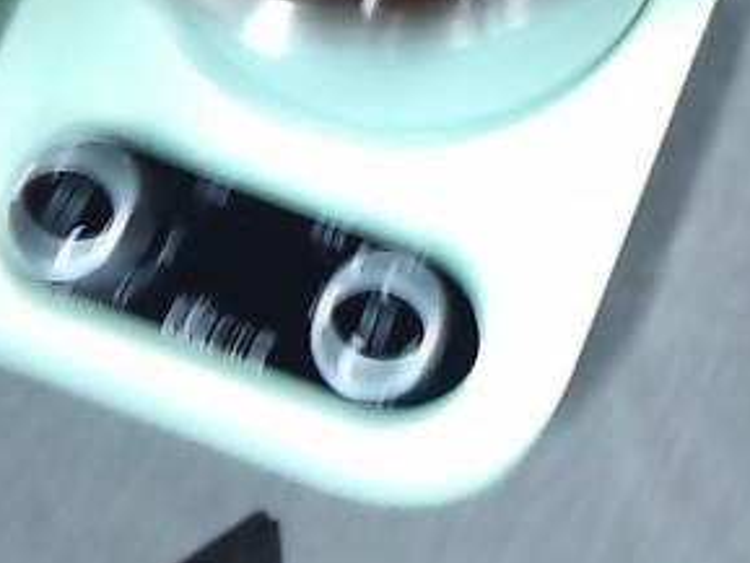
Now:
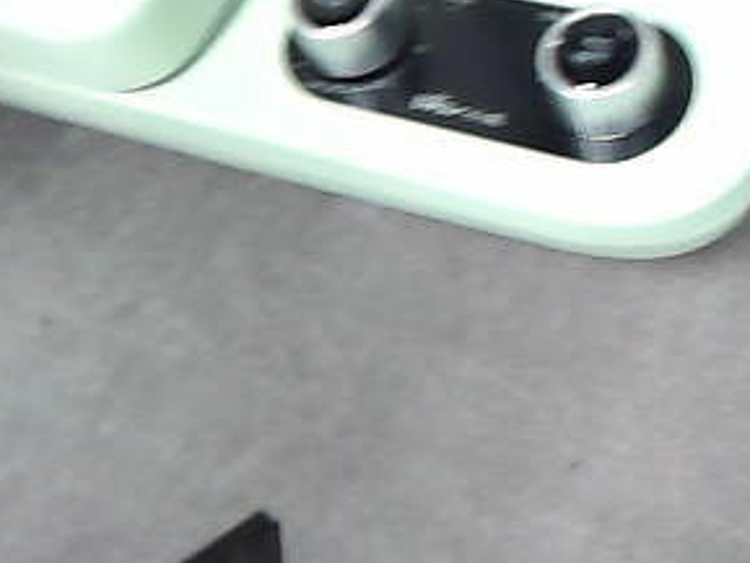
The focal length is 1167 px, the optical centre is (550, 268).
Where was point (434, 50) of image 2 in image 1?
[184, 257]
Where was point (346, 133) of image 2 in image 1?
[89, 347]
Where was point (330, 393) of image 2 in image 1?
out of view
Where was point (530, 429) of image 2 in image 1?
out of view
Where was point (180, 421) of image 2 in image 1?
out of view
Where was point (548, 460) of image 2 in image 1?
out of view
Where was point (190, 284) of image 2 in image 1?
out of view
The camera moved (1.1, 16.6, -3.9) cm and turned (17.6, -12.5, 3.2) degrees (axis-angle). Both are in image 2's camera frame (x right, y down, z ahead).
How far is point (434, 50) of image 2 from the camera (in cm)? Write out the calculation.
In image 1: (184, 257)
Lens distortion: small
Without the rotation = (184, 257) rotated by (-17.6, 12.5, -3.2) degrees = (451, 634)
Parallax in y = 634 - 50 = 584 px
Pixels from centre = 634 - 268 = 366 px
Depth = (focal length * move down - pixels from centre * move ahead) / parallax = (1167 * 16.6 - 366 * (-3.9)) / 584 = (19372.2 - (-1427.4)) / 584 = 20799.6 / 584 = 35.6 cm
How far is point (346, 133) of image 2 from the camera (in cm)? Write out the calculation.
In image 1: (89, 347)
Lens distortion: small
Without the rotation = (89, 347) rotated by (-17.6, 12.5, -3.2) degrees = (359, 731)
Parallax in y = 731 - 133 = 598 px
Pixels from centre = 731 - 268 = 463 px
Depth = (focal length * move down - pixels from centre * move ahead) / parallax = (1167 * 16.6 - 463 * (-3.9)) / 598 = (19372.2 - (-1805.7)) / 598 = 21177.9 / 598 = 35.4 cm
